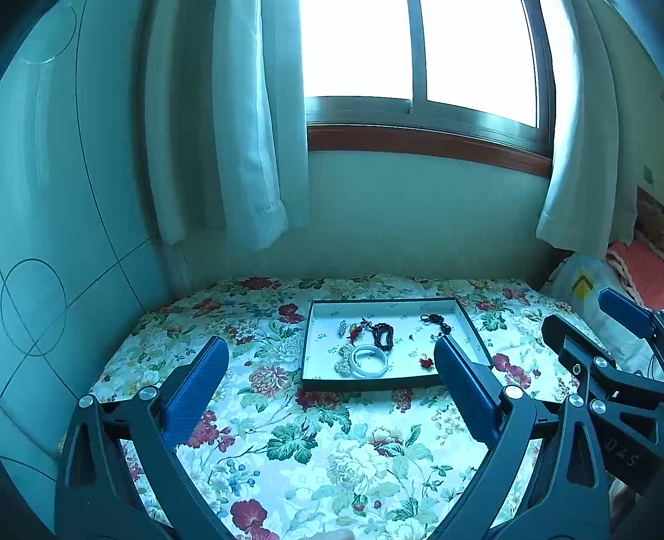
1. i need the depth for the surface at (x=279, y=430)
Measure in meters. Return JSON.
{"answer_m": 0.313}
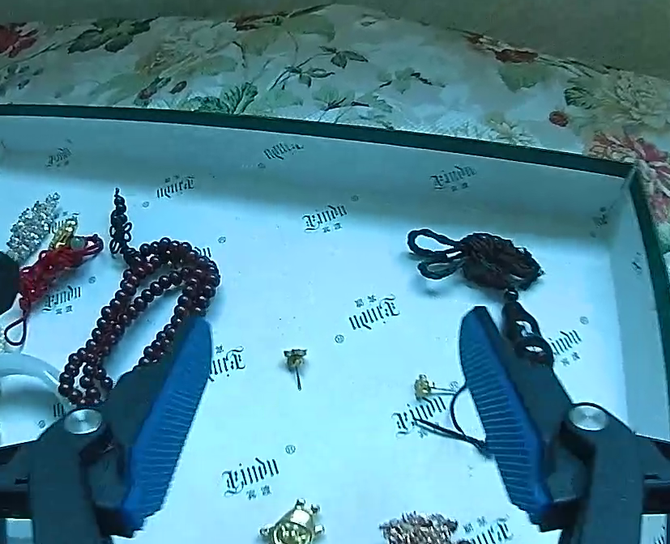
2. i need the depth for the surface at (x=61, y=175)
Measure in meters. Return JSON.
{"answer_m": 0.227}
